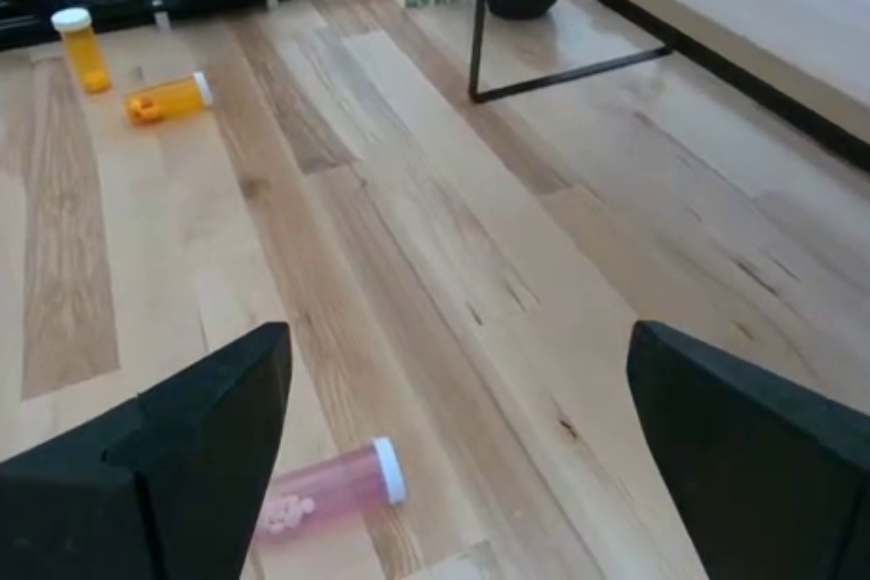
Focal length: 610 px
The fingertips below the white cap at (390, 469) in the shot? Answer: No.
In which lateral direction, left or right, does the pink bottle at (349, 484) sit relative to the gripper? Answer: Left.
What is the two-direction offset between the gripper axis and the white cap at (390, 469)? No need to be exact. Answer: Left by 2 cm, down by 12 cm.
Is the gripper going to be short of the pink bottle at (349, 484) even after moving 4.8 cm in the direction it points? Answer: Yes.
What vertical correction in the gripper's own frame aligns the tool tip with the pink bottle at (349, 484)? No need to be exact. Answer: Down by 13 cm.
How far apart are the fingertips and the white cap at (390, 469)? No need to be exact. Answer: Approx. 16 cm.
